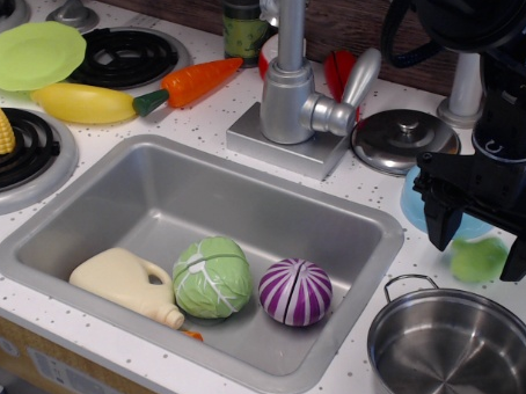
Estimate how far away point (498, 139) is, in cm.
37.0
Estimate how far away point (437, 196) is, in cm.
43.3
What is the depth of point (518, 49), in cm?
29.8
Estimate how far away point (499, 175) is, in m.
0.388
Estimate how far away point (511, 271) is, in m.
0.441
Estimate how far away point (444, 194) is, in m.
0.433
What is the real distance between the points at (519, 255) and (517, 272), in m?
0.019
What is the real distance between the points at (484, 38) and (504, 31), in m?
0.007
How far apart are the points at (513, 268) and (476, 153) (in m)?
0.088
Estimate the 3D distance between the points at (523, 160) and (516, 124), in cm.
2.2
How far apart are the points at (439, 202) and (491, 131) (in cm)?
7.0
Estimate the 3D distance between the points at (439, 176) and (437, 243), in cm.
5.9
